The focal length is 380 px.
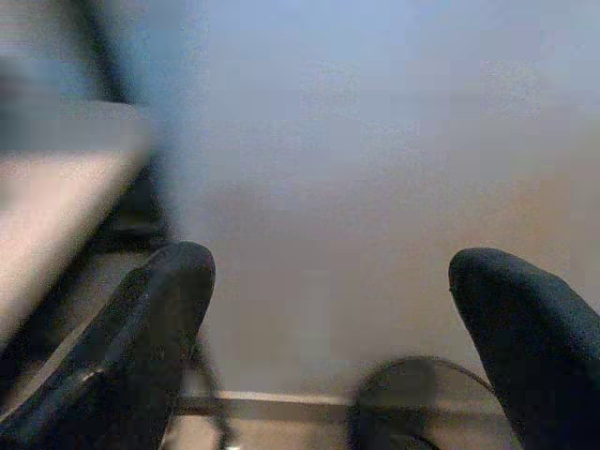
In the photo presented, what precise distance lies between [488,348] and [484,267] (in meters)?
0.018

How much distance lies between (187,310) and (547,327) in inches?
2.77

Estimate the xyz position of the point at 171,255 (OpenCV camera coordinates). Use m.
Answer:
(-0.031, 0.007, 0.088)

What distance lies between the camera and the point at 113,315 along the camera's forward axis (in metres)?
0.066

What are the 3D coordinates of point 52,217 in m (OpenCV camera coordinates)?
(-0.139, -0.004, 0.210)

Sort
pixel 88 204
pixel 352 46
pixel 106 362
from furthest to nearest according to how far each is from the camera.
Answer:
1. pixel 352 46
2. pixel 88 204
3. pixel 106 362

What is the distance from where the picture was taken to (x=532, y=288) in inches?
2.83

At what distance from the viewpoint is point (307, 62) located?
33.0cm

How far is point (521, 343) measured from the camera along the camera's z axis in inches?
2.84

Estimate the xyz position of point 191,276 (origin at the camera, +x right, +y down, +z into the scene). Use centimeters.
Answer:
(-2.5, 1.2, 8.7)

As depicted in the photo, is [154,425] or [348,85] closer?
[154,425]

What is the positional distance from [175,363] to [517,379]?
0.068m

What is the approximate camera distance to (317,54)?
1.067ft

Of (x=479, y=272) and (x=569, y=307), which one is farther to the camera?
(x=479, y=272)

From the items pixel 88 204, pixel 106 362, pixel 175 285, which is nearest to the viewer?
pixel 106 362

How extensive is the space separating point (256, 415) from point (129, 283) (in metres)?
0.847

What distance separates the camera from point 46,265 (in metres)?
0.219

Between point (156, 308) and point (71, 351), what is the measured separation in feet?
0.048

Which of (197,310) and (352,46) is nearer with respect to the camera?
(197,310)

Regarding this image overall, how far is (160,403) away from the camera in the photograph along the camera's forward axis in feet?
0.243

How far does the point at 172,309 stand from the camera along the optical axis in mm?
77

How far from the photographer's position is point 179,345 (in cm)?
8.1

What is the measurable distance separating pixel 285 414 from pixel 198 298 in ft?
2.718
